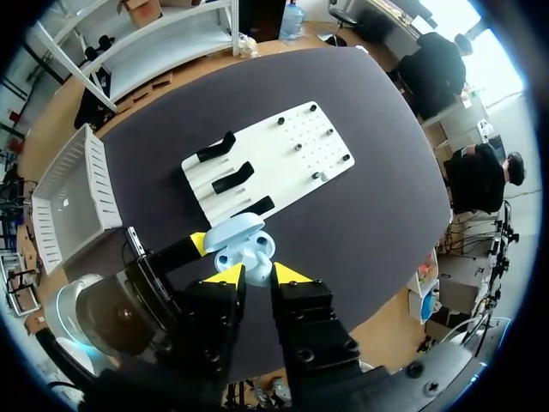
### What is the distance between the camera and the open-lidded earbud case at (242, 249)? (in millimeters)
about 133 millimeters

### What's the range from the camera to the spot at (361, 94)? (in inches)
about 14.2 inches

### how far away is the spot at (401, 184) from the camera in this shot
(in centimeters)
about 34.6 centimeters

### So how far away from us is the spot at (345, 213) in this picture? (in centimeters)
about 32.2 centimeters

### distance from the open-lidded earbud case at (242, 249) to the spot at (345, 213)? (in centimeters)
about 25.6 centimeters

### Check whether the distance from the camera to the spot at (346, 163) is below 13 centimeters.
nope

